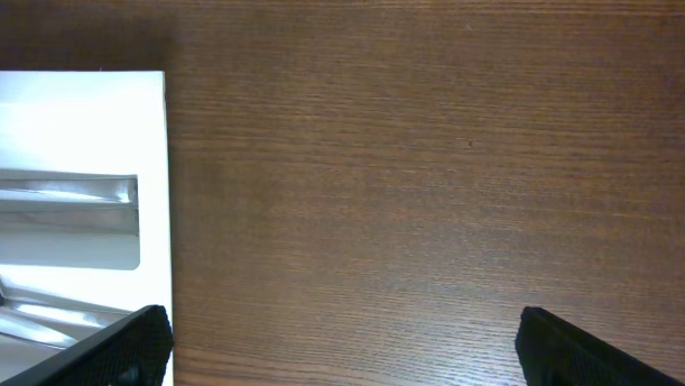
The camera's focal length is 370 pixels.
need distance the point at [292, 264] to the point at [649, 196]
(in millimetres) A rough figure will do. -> 242 mm
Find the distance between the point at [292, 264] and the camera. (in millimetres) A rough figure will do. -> 257 mm
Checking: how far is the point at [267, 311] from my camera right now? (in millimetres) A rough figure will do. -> 261 mm
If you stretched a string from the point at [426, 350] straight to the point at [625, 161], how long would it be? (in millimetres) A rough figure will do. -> 183 mm
